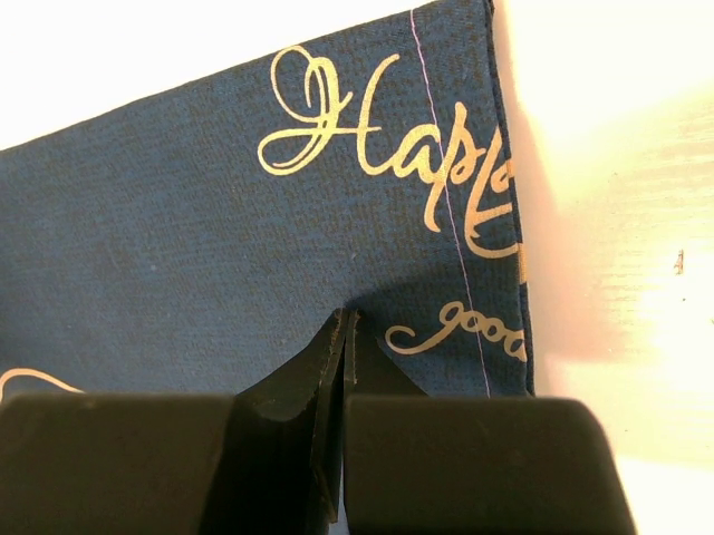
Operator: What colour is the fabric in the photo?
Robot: The fabric is dark blue.
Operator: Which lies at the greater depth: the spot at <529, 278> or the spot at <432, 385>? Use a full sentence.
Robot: Of the spot at <529, 278> and the spot at <432, 385>, the one with the larger depth is the spot at <432, 385>.
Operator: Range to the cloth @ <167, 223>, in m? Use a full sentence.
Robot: Along the camera's viewing axis, the cloth @ <167, 223> is 0.17 m out.
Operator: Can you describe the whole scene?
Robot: A piece of printed fabric with a stitched edge lies on a pale surface, with decorative script on it. Dark gripper fingers reach in from the bottom of the view.
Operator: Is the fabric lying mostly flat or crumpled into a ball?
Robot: The fabric is lying mostly flat.
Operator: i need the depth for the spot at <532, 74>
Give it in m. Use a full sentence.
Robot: The spot at <532, 74> has a depth from the camera of 0.10 m.
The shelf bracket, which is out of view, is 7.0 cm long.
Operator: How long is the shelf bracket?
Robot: The shelf bracket is 7.0 cm long.
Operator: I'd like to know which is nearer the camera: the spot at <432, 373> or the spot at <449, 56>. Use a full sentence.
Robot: In the comparison between the spot at <432, 373> and the spot at <449, 56>, the closer to the camera is the spot at <449, 56>.
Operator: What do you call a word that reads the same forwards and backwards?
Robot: A palindrome
